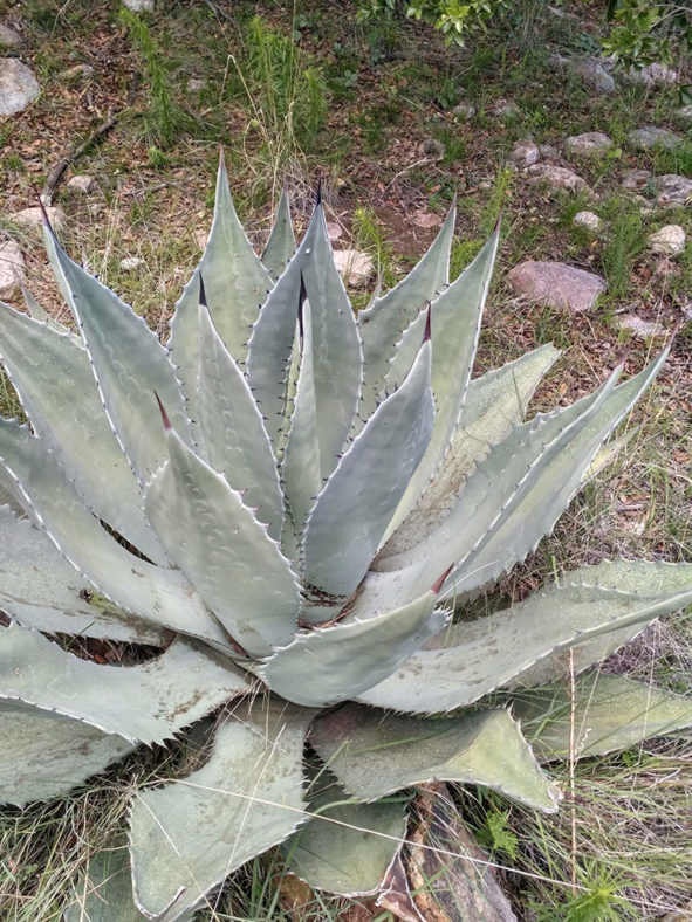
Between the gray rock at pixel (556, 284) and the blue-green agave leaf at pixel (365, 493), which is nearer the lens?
blue-green agave leaf
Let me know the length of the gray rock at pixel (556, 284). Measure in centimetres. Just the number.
19.4
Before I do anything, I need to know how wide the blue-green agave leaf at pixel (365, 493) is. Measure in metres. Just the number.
0.166
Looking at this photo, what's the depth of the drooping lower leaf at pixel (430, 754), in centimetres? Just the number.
138.1
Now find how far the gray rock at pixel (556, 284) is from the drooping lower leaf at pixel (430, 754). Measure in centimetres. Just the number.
122.4
